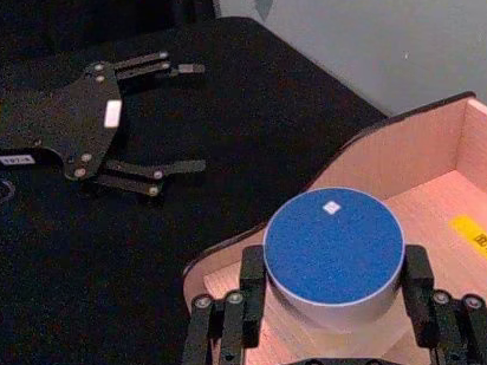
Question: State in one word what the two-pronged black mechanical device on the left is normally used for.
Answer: Gripping

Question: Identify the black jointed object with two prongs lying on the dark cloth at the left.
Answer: It is a robotic gripper.

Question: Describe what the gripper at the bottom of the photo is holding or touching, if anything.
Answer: It is holding a round object with a flat blue top and a pale side.

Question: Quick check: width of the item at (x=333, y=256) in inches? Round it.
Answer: I'd say 2 in.

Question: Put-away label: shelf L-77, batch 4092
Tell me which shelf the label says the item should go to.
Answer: Shelf L-77

